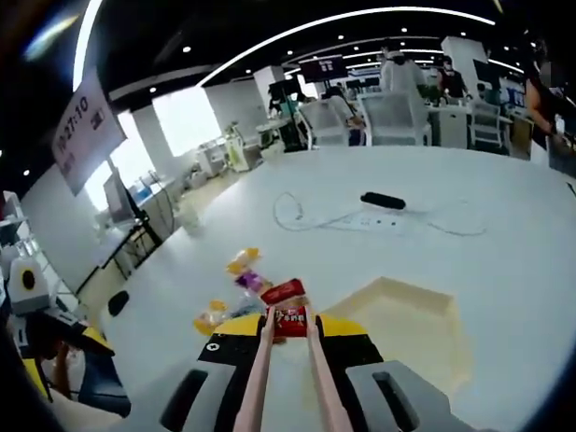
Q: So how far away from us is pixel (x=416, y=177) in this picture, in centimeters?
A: 50.3 centimeters
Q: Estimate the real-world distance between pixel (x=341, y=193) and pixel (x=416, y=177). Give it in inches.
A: 9.8 inches
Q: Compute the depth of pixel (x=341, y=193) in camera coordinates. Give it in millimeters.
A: 551 millimeters
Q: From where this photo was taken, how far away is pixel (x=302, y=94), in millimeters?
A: 3532 millimeters
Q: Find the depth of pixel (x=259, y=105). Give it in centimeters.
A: 575.0 centimeters
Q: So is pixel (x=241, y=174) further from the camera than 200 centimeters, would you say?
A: Yes
